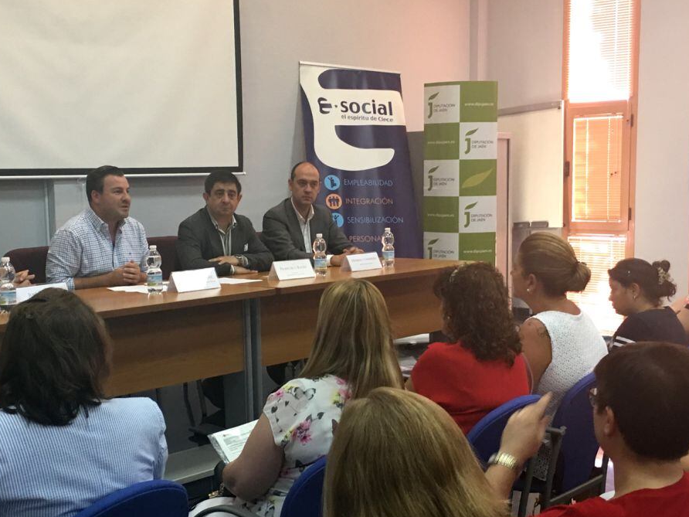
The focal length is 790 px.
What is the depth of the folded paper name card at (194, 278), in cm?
346.2
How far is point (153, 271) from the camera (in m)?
3.395
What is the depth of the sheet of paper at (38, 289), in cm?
295.7
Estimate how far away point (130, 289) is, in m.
3.500
